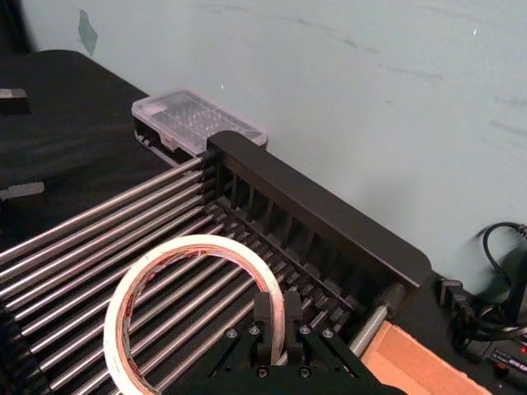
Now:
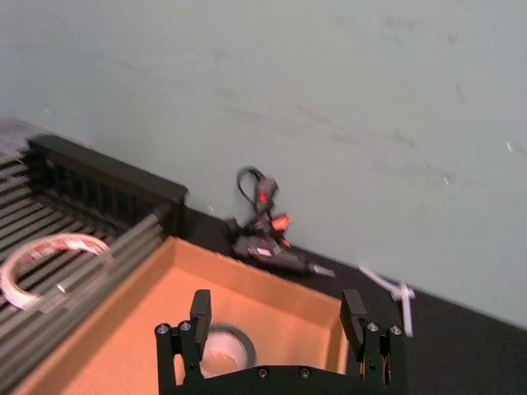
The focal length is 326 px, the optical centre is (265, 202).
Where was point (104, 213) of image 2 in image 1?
[286, 248]
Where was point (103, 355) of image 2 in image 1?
out of view
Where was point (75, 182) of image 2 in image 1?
[256, 201]
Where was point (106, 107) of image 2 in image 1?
[297, 92]
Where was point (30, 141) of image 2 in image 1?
[208, 140]
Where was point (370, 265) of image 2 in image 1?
out of view
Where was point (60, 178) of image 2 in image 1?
[238, 191]
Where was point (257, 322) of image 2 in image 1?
out of view
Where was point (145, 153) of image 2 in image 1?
[337, 159]
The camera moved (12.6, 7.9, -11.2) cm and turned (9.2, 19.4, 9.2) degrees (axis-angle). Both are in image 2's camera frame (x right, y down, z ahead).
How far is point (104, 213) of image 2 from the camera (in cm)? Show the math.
Match in image 1: (286, 248)
Lens distortion: small
Without the rotation = (286, 248) rotated by (-9.2, -19.4, -9.2) degrees = (184, 311)
Parallax in y = 311 - 213 = 98 px
Pixels from centre = 311 - 202 = 109 px
Depth = (focal length · move down - pixels from centre · move ahead) / parallax = (326 · 7.9 - 109 · (-11.2)) / 98 = (2575.4 - (-1220.8)) / 98 = 3796.2 / 98 = 38.7 cm
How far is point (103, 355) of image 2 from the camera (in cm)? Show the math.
Match in image 1: out of view, so can't triangulate
Estimated depth ≈ 27.0 cm
